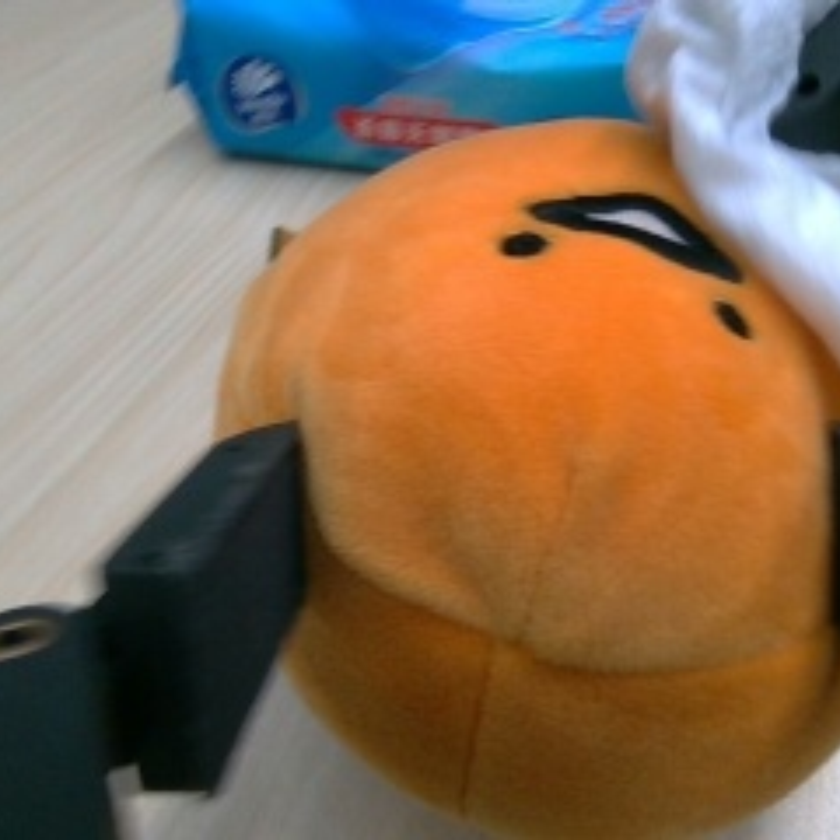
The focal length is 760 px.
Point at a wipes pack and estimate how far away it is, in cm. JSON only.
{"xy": [341, 82], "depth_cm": 26.8}
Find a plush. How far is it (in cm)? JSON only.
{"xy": [561, 393], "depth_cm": 7.7}
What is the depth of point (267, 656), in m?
0.076
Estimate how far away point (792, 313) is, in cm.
9.0
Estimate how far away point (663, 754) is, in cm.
7.8
